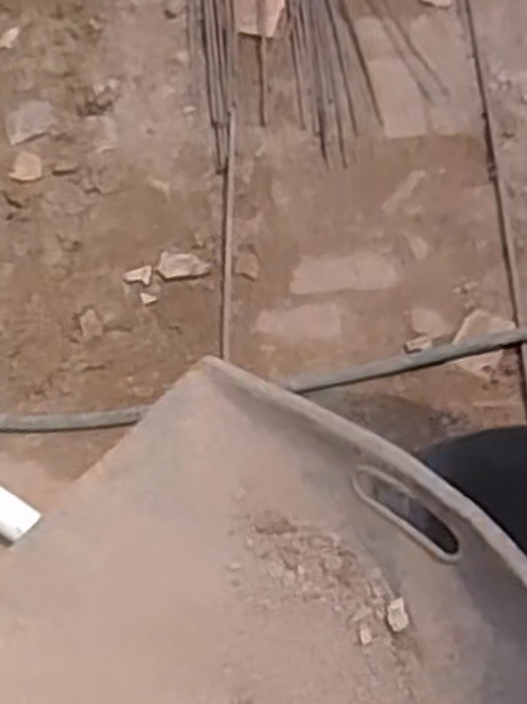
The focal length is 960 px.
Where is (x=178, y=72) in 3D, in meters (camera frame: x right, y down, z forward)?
(-0.164, -0.530, 1.930)

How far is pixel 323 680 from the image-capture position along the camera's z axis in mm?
660

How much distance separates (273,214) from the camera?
178.0 cm

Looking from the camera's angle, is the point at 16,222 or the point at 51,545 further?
the point at 16,222

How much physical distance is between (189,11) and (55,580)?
1.582 m

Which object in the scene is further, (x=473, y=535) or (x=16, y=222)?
(x=16, y=222)

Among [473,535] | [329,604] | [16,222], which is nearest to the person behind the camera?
[473,535]

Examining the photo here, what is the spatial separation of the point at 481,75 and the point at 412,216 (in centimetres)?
37.5

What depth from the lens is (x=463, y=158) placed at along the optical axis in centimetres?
186.9

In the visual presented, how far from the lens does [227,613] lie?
0.675 meters

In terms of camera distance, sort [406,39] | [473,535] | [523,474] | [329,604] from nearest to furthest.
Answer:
1. [473,535]
2. [329,604]
3. [523,474]
4. [406,39]

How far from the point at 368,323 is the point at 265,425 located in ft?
3.260

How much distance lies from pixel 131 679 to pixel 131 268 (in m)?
1.137

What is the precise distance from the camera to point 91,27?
2.004 metres

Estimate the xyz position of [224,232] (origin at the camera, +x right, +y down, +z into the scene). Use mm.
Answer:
(-70, -209, 1759)

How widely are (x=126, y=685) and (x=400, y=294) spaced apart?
116.2cm

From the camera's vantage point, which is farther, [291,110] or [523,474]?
[291,110]

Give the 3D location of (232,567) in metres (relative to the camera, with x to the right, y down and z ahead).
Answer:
(-0.023, 0.159, 0.689)

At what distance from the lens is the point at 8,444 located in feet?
5.152

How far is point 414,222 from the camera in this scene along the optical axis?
1797 mm

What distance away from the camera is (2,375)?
5.377 ft

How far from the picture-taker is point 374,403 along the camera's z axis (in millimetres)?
1610

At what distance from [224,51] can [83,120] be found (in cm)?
30.7
